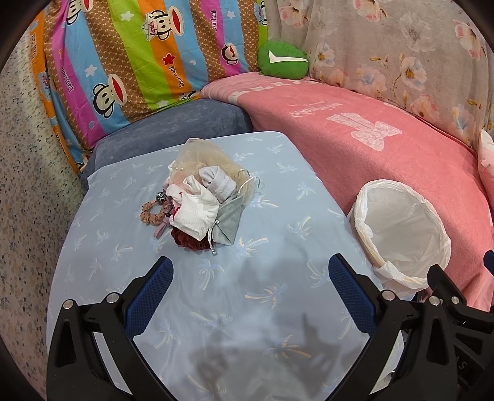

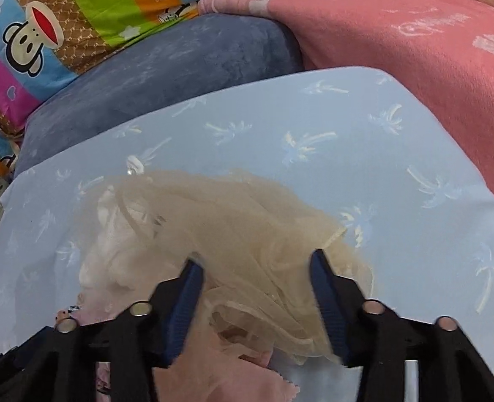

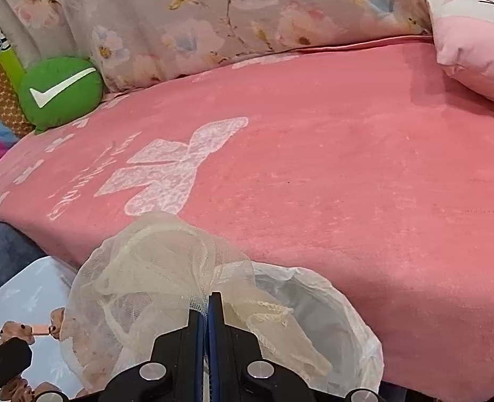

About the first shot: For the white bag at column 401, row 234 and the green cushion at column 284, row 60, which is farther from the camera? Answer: green cushion
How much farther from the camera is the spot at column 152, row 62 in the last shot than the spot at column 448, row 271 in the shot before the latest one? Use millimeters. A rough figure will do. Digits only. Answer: 920
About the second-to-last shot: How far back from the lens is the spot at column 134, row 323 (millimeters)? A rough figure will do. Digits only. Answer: 69
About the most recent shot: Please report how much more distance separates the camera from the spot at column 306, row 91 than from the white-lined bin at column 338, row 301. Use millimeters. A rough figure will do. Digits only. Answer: 328
